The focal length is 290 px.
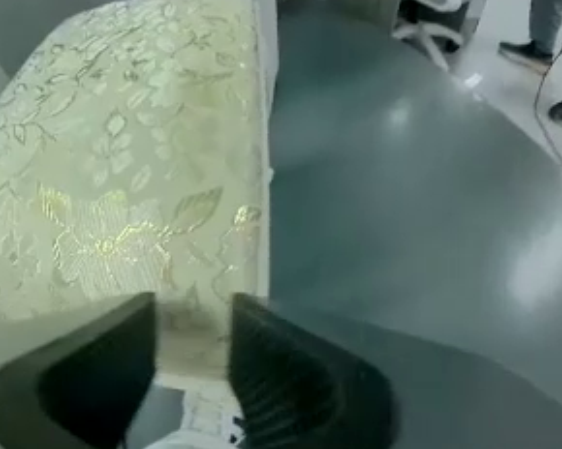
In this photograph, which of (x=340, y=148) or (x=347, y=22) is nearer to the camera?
(x=340, y=148)

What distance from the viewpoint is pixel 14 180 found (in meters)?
0.121

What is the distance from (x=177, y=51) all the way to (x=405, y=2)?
135.4cm

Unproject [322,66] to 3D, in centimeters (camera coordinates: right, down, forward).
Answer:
(13.8, -44.3, 77.7)

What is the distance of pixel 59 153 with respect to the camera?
128mm

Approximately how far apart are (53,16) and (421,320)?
46.39 inches

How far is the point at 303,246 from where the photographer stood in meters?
0.571

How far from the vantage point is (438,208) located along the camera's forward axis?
0.603 metres

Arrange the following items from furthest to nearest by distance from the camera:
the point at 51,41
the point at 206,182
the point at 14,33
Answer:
the point at 14,33
the point at 51,41
the point at 206,182

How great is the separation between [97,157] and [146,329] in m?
0.094

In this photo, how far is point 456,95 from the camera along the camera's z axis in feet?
2.414

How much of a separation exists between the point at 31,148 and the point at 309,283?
1.587 feet

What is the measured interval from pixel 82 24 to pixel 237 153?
8.93 inches

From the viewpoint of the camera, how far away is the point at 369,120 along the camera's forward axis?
2.288ft

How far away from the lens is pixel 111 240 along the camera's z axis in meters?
0.122

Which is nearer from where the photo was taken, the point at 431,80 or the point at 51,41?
the point at 51,41

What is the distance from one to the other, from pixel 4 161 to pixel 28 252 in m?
0.067

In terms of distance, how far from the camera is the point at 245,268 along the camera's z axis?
5.06 inches

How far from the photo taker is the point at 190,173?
5.27 inches

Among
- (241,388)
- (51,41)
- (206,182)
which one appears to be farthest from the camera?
(51,41)

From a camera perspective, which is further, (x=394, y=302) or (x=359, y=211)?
(x=359, y=211)

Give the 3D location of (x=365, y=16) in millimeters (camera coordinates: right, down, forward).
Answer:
(358, -745, 935)

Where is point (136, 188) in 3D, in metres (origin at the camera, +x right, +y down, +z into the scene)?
(-0.069, -0.016, 0.129)
